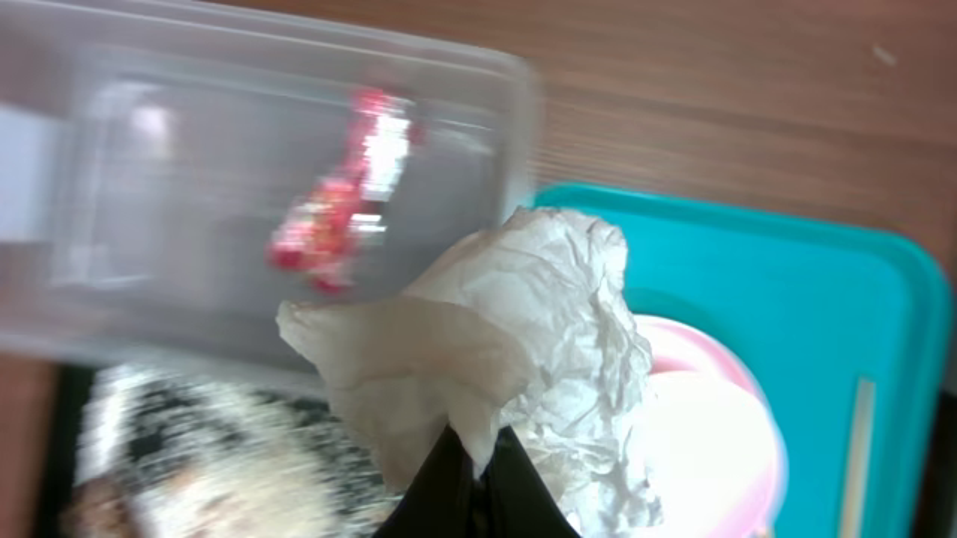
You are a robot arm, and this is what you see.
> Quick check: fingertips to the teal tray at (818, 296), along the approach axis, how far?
23.1 centimetres
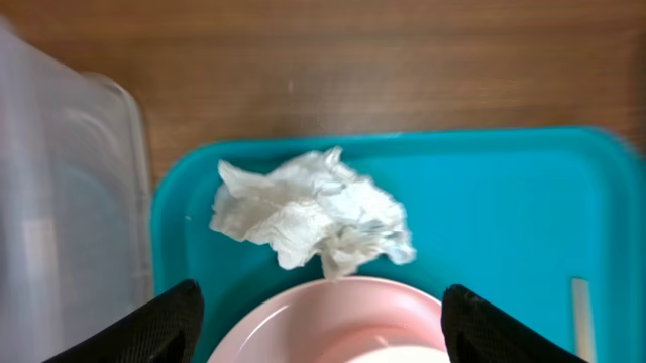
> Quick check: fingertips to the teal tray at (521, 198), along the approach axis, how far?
11.4 centimetres
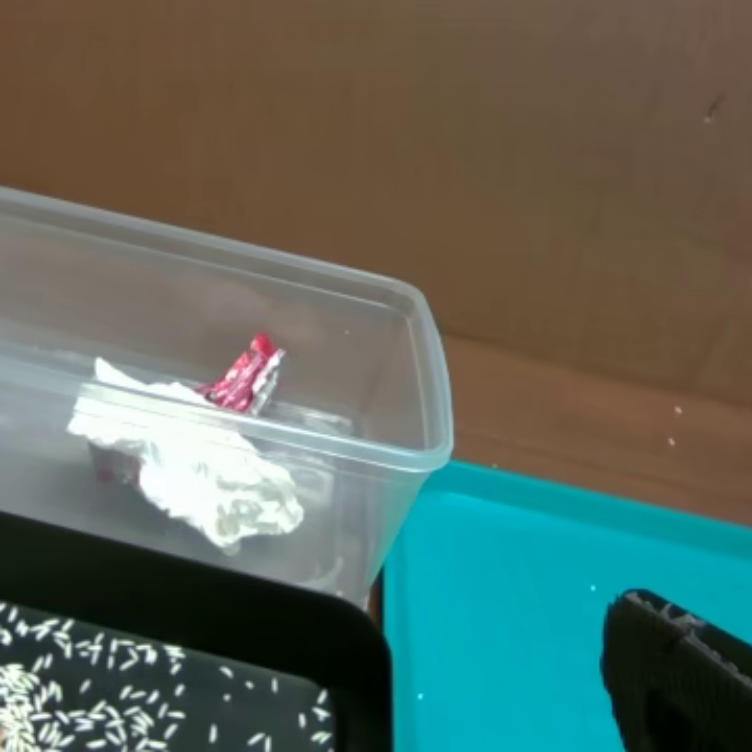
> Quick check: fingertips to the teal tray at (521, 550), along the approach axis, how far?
22.7 centimetres
